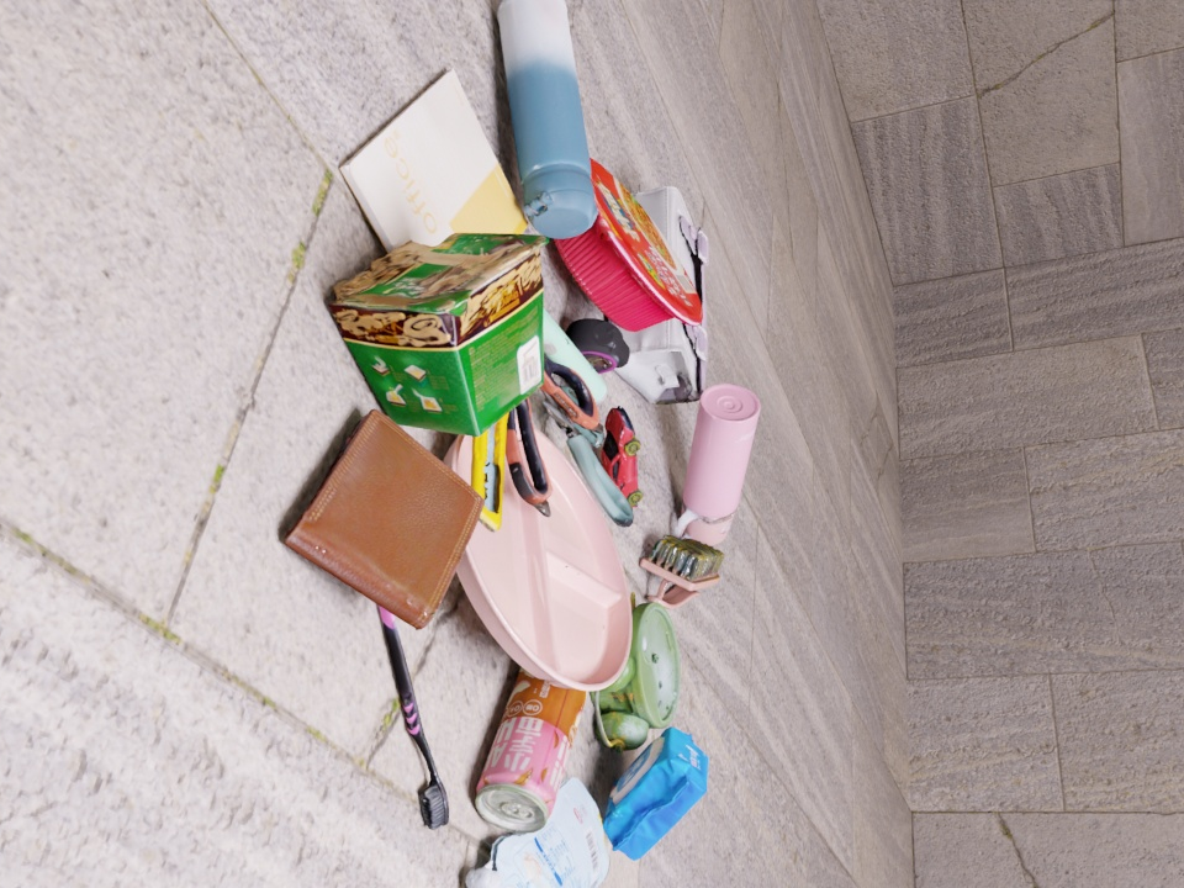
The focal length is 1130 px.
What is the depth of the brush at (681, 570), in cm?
124.0
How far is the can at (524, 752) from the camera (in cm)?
86.2
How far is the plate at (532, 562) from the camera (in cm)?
87.0
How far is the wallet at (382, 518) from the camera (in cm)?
70.8
